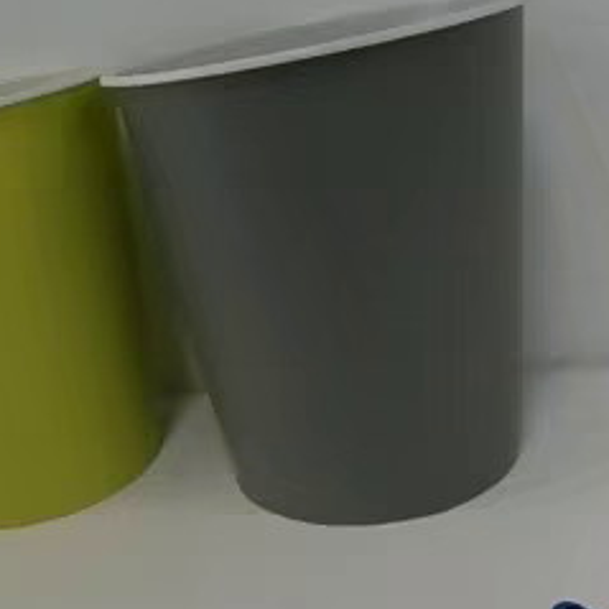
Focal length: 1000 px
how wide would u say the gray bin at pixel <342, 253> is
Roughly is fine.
Something like 6 inches.
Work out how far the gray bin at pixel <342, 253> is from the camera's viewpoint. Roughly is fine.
Depth: 17 inches.
